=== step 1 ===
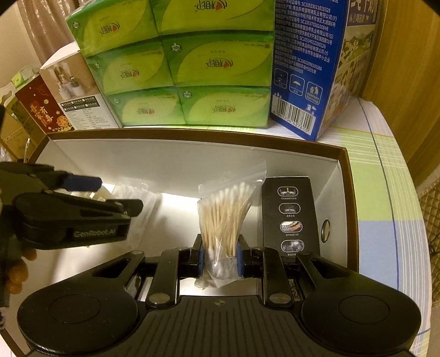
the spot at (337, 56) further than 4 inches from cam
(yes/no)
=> Yes
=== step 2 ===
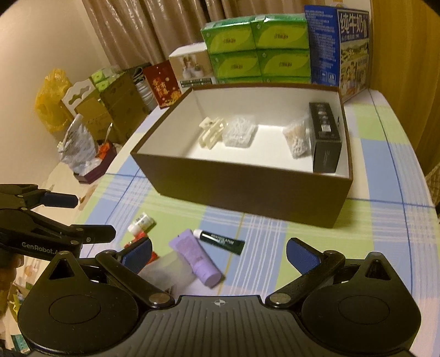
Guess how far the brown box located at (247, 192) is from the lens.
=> 11.3 inches
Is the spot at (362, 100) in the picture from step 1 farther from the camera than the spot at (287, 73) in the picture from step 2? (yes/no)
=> No
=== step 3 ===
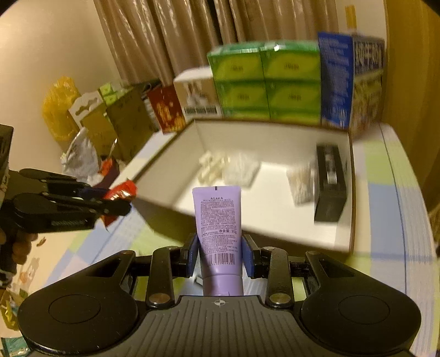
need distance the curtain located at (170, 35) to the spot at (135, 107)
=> 24.5 inches
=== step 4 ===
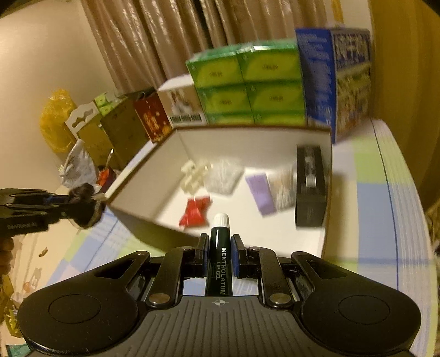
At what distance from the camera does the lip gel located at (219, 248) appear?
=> 4.8 inches
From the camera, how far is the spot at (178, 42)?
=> 47.9 inches
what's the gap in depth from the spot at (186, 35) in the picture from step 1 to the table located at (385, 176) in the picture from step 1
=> 2.3 inches
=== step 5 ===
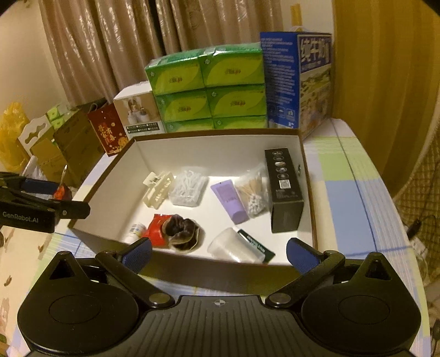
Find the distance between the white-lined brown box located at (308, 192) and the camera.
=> 9.4 inches
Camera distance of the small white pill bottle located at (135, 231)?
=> 13.5 inches
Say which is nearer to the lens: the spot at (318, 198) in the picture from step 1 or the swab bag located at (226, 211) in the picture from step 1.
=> The swab bag located at (226, 211) in the picture from step 1
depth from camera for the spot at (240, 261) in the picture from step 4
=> 3.8 inches
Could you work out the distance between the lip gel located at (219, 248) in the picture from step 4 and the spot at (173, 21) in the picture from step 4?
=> 62.8 inches
